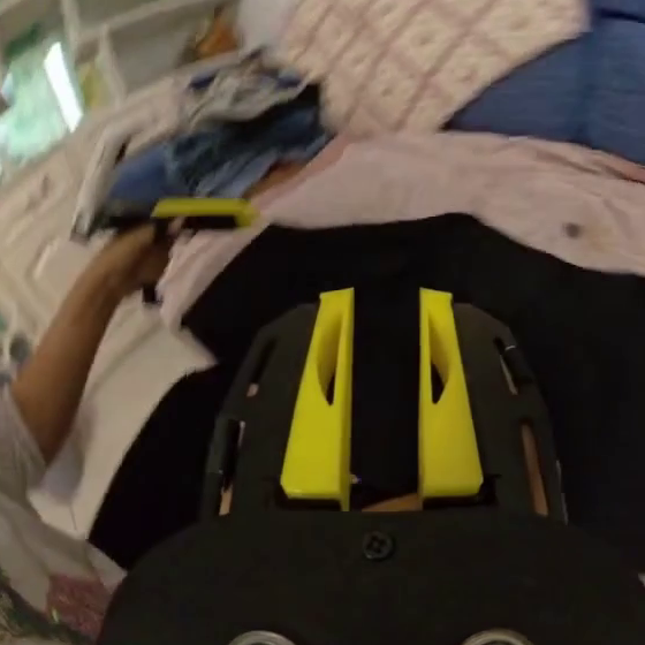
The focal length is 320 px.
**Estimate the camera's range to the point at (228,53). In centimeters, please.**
roughly 133.7 centimeters

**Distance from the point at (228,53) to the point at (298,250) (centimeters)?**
roughly 157.3 centimeters

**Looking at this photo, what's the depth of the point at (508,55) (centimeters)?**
roughly 46.3 centimeters

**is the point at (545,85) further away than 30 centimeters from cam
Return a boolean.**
true

